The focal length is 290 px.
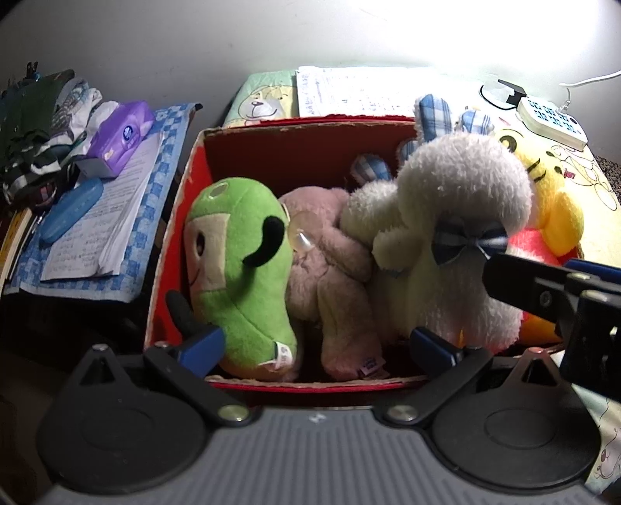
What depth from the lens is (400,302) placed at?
0.167m

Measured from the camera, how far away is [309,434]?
2.07 inches

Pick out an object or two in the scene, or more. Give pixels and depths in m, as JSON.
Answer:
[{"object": "pink plush", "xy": [330, 280], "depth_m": 0.184}, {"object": "red cardboard box", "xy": [194, 187], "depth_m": 0.194}, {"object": "green plush", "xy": [241, 272], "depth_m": 0.151}]

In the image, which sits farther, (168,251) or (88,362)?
(168,251)

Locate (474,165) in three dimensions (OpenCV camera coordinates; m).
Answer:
(0.070, -0.042, 0.113)

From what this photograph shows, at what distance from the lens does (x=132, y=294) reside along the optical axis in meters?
0.300

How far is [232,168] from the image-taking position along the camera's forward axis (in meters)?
0.229

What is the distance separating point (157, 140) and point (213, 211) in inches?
15.09

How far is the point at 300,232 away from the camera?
19.7 cm

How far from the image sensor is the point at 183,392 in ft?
0.212

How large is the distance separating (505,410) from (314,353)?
155 millimetres

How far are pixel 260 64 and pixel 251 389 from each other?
591mm

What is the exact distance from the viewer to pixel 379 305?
18.5 centimetres

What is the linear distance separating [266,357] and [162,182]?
1.175 ft

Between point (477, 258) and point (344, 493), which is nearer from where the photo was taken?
point (344, 493)

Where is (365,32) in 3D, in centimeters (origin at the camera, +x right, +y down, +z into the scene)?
(8.7, -43.2, 42.3)

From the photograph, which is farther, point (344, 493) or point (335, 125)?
point (335, 125)

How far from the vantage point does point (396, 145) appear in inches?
8.75
